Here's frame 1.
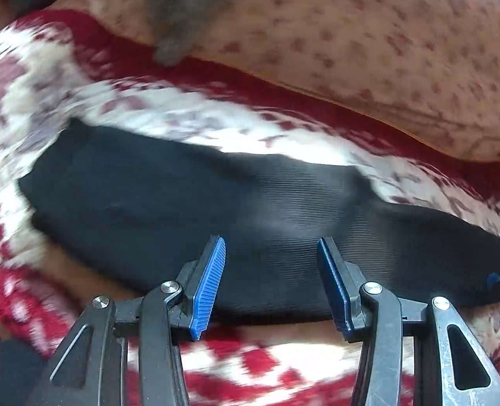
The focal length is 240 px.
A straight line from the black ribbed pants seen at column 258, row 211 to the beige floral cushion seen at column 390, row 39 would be 446 mm long.
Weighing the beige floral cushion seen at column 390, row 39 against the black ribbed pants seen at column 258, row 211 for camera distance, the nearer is the black ribbed pants.
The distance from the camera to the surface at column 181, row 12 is 313 mm.
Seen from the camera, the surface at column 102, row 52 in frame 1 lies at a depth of 333 mm.
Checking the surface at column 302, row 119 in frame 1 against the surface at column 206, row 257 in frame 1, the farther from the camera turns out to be the surface at column 302, row 119 in frame 1.
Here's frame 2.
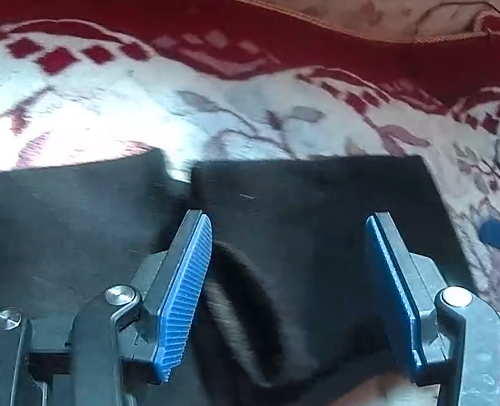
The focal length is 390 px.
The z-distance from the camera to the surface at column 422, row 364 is 69 mm.
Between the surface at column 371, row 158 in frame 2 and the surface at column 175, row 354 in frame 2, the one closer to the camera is the surface at column 175, row 354 in frame 2.
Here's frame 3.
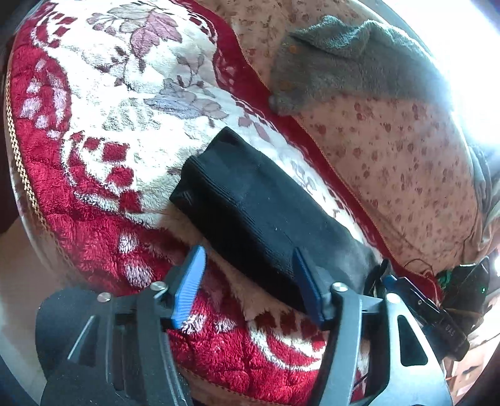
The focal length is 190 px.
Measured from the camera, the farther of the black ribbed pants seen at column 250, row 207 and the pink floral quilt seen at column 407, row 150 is the pink floral quilt.
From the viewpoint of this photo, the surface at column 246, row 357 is 133 mm away.
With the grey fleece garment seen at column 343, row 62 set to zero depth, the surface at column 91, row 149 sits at -210 mm.
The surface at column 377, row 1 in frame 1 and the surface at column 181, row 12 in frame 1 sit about 384 mm from each other.
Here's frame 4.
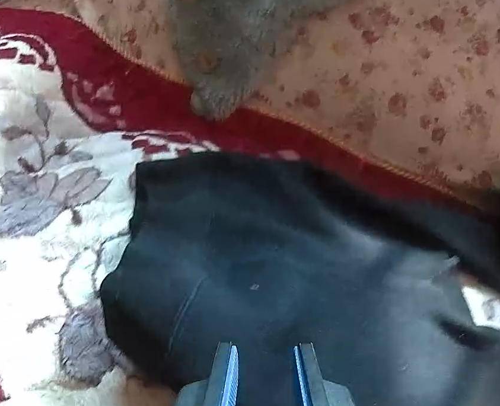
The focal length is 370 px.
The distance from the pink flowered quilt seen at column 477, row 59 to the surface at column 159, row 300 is 510 mm.
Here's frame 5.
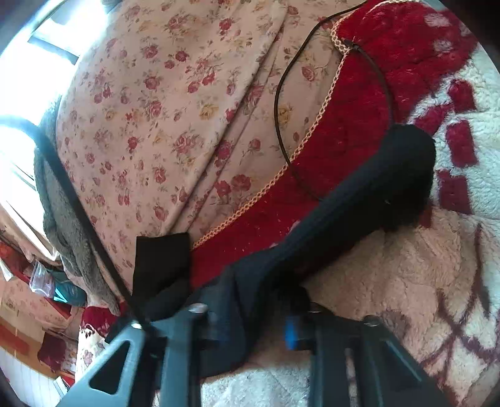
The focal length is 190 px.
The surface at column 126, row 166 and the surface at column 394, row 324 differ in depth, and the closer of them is the surface at column 394, row 324.
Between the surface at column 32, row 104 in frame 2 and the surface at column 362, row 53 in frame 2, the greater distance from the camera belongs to the surface at column 362, row 53 in frame 2.
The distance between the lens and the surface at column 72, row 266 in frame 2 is 156 mm.
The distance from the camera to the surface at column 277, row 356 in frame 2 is 163 mm.
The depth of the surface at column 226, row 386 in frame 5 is 115 mm.
